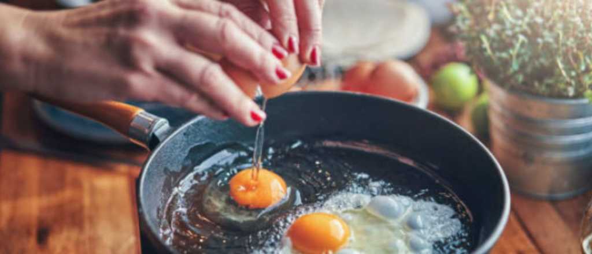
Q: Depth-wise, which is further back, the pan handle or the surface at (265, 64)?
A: the pan handle
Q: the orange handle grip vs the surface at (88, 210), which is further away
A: the surface at (88, 210)
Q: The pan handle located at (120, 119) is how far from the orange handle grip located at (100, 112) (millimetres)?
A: 19 mm
